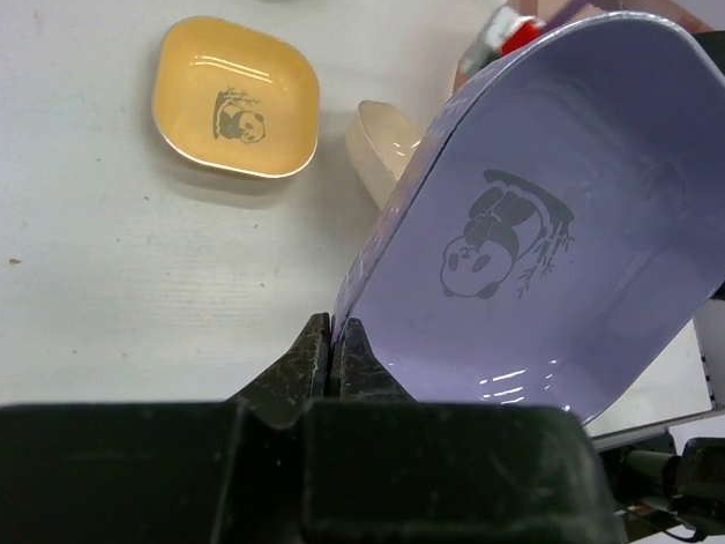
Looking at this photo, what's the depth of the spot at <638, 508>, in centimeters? 55.4
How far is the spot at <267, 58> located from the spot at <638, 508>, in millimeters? 669
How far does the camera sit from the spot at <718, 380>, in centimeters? 70.8
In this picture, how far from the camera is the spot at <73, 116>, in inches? 14.5
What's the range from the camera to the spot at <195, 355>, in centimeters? 37.0
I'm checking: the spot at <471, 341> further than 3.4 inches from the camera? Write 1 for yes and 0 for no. 1
